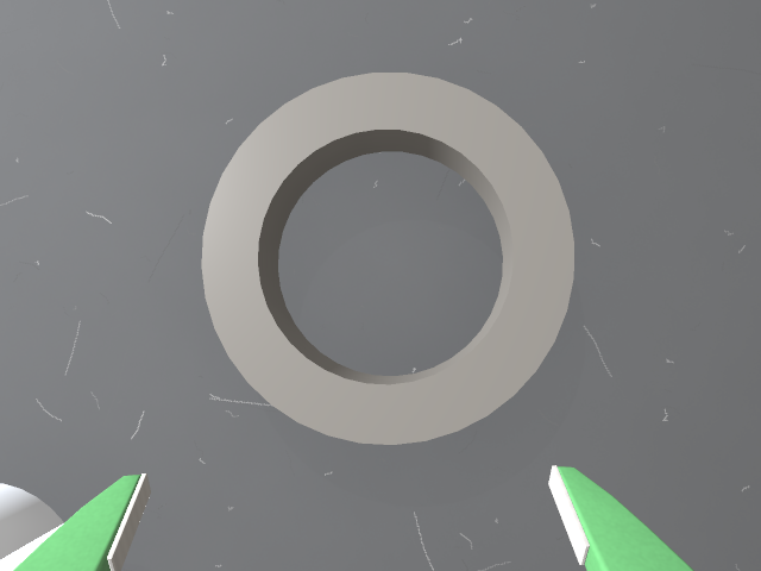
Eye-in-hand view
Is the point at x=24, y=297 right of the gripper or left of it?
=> Left
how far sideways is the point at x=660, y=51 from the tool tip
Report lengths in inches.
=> Right: 4.1 inches
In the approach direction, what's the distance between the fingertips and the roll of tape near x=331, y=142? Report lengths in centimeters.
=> Approx. 10.2 centimeters
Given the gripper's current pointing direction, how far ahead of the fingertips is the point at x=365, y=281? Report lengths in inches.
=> Approx. 3.9 inches
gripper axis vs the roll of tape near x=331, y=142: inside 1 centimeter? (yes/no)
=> No
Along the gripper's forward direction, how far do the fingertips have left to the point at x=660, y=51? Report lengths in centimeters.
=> Approx. 12.8 centimeters
